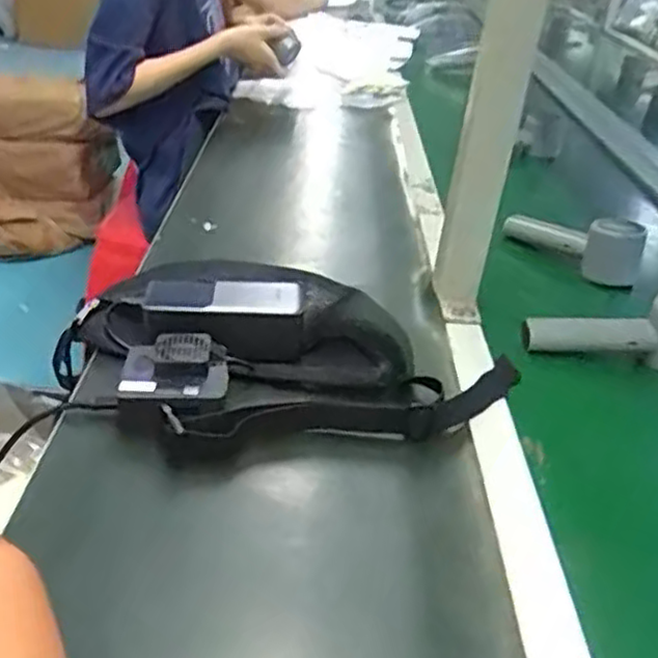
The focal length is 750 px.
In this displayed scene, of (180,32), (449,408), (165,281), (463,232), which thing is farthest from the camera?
(180,32)

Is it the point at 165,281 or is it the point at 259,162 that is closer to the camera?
the point at 165,281

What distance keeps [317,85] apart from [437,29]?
34.29 inches

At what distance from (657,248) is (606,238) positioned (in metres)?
0.240

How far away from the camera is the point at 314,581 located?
0.445 metres

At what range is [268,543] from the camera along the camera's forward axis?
0.472 metres

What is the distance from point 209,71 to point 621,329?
3.222 ft

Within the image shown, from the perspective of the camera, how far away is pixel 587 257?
86.0cm

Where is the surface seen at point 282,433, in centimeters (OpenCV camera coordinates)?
(-3.4, 7.7, 54.6)

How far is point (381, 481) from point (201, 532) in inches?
4.94

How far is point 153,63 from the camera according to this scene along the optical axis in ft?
4.290

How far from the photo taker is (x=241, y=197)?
1.354m

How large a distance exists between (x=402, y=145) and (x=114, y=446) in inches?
32.21

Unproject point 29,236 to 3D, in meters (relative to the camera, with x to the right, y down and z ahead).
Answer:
(-1.003, -0.312, 2.472)

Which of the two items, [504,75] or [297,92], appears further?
[297,92]

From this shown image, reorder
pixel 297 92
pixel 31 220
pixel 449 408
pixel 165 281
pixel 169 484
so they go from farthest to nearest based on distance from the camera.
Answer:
pixel 31 220 → pixel 297 92 → pixel 165 281 → pixel 449 408 → pixel 169 484

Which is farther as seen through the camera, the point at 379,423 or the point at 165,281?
the point at 165,281

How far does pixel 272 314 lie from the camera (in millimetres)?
599

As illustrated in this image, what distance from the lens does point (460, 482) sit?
0.501 m

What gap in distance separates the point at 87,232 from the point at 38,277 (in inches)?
9.52

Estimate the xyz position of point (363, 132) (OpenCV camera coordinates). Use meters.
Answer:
(0.058, -0.332, 1.299)

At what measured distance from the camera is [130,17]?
1.333 meters

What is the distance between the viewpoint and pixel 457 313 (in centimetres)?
72.3
